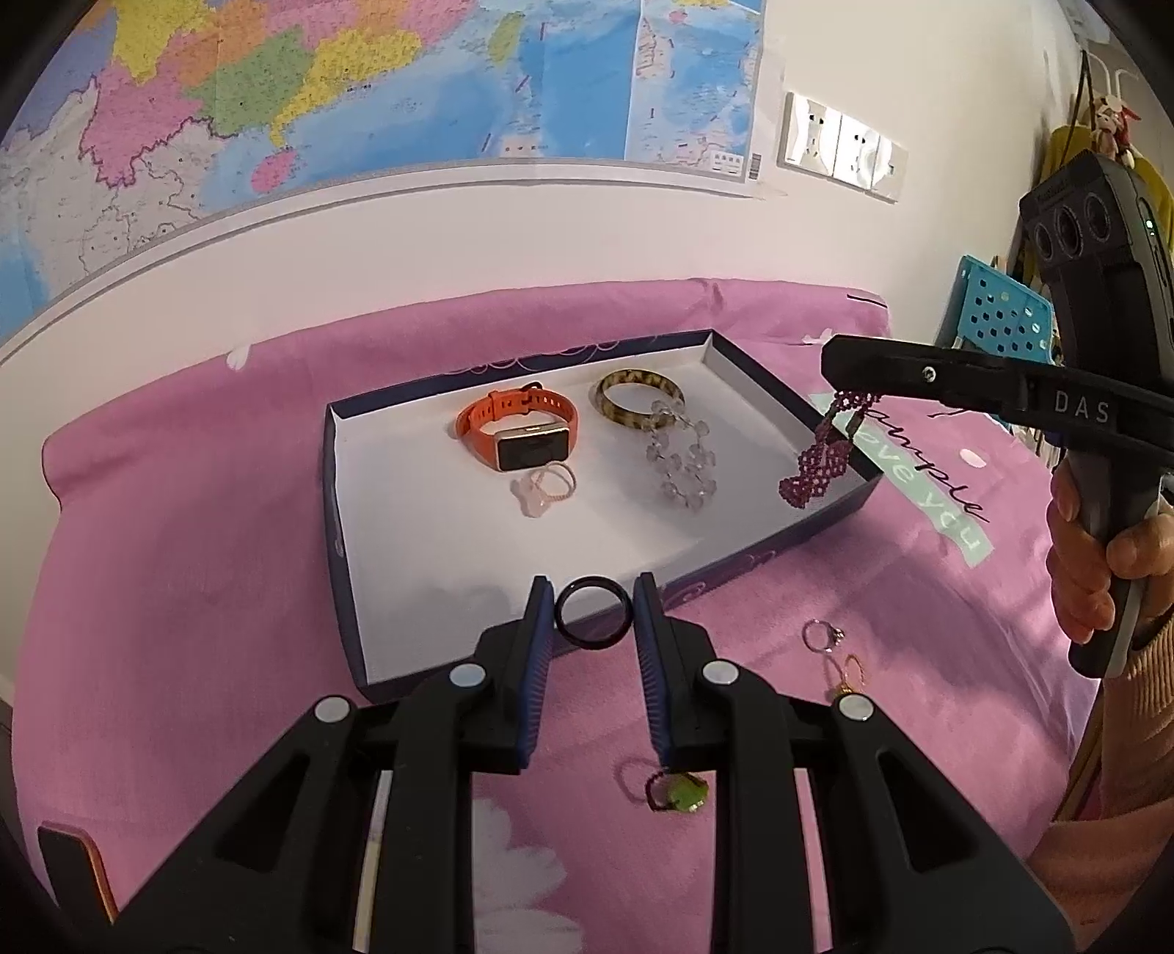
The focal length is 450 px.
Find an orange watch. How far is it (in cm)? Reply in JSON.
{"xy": [519, 448], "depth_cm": 24.6}
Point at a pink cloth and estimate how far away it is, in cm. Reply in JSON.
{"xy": [221, 630], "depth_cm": 15.9}
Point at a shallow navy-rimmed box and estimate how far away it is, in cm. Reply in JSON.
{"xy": [434, 555], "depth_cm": 21.0}
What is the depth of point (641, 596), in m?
0.11
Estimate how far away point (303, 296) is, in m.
0.28
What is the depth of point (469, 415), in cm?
26.2
